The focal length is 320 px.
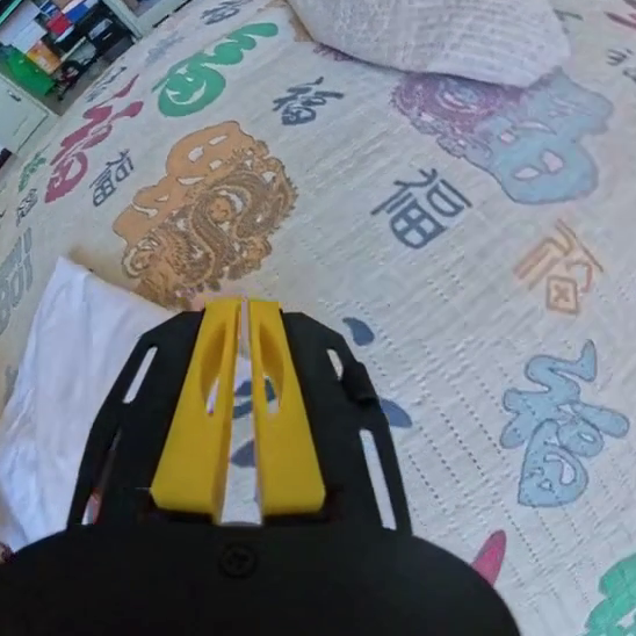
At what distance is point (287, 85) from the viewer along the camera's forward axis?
24.5 centimetres

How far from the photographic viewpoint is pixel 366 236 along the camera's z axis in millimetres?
188

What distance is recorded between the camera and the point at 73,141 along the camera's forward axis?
342 millimetres

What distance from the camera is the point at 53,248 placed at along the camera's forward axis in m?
0.276

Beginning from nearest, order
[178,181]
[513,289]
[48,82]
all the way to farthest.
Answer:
[513,289] → [178,181] → [48,82]

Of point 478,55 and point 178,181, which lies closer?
point 478,55

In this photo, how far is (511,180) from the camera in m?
0.173

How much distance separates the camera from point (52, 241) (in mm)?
281

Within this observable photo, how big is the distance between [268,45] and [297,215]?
229 millimetres

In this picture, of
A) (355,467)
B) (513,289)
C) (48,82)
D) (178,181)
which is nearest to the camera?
(355,467)

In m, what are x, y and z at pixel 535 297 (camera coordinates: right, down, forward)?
(0.115, -0.010, 0.155)

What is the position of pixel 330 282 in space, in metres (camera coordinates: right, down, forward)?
(0.007, -0.020, 0.186)

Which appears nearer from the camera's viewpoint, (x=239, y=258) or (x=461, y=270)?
(x=461, y=270)

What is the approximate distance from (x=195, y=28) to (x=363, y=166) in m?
0.388

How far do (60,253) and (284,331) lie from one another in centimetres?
31.7

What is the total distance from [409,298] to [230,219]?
0.131 m

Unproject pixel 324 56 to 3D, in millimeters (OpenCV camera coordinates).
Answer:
(18, -236, 243)

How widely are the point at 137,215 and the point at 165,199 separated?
0.032 meters

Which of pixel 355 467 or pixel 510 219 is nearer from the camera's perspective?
pixel 355 467

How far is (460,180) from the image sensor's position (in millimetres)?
182

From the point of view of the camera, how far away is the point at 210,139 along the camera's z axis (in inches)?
9.77

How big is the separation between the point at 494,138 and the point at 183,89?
306 millimetres

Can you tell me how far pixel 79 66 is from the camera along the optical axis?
51.02 inches
